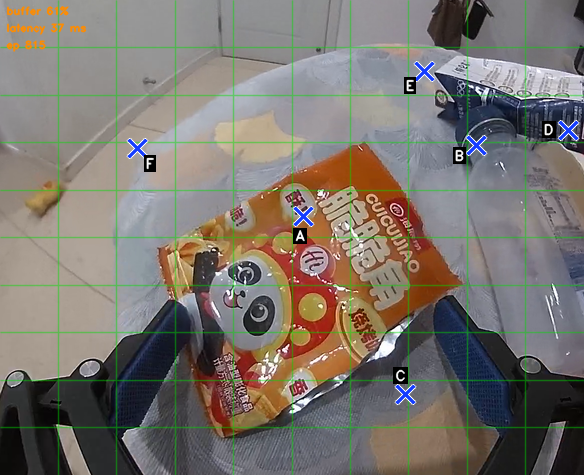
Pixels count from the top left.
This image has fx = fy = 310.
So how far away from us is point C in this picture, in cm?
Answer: 10.6cm.
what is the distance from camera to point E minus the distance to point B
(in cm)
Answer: 9.4cm.
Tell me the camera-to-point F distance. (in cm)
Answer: 133.1cm.
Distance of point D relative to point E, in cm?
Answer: 16.8cm.
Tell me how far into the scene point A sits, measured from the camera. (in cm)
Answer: 12.0cm.
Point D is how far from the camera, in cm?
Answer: 12.5cm.
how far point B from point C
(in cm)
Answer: 14.7cm.
